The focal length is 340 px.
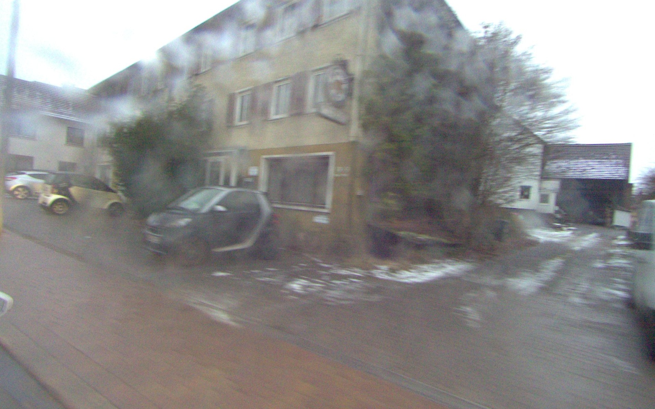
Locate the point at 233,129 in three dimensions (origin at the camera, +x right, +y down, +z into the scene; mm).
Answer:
(-3582, -3038, 12610)

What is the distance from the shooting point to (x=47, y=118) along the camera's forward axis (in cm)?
2711

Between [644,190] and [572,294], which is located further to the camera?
[644,190]

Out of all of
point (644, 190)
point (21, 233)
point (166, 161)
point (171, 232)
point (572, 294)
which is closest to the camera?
point (171, 232)

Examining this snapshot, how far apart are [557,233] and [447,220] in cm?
2190

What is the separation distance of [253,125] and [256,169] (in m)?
1.53

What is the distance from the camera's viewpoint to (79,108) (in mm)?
29838

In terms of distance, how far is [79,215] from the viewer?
1293cm

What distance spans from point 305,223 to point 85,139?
1119 inches

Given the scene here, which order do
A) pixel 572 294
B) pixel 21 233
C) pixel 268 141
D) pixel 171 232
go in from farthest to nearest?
pixel 268 141, pixel 21 233, pixel 572 294, pixel 171 232

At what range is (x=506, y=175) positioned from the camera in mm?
12432

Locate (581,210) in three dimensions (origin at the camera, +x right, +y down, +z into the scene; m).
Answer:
(34.49, -0.39, 46.02)

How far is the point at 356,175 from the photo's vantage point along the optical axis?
869cm

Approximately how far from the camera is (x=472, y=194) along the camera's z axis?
11461 millimetres

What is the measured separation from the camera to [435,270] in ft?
25.8

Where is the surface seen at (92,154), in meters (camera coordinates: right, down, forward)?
(-17.43, -4.22, 24.86)

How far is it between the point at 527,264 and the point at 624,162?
40.0 m

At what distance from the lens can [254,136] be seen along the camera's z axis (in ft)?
38.6

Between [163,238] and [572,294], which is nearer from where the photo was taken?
[163,238]

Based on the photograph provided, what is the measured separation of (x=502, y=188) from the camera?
12191 mm

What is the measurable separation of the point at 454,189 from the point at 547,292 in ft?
16.4

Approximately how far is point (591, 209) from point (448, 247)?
48.7 m

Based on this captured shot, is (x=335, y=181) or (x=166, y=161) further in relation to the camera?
(x=166, y=161)
